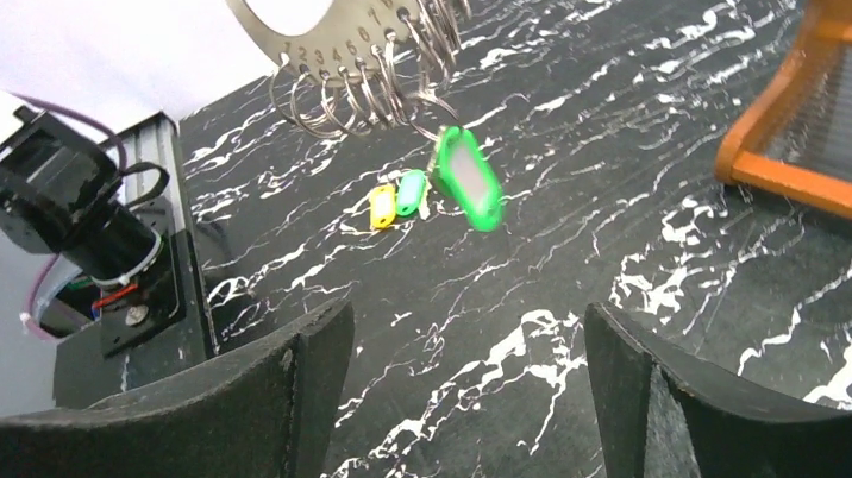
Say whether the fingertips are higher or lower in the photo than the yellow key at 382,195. Lower.
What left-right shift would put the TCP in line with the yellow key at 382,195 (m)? Left by 0.085 m.
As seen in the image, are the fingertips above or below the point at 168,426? Above.
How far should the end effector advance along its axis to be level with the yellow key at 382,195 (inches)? 9.4 in.
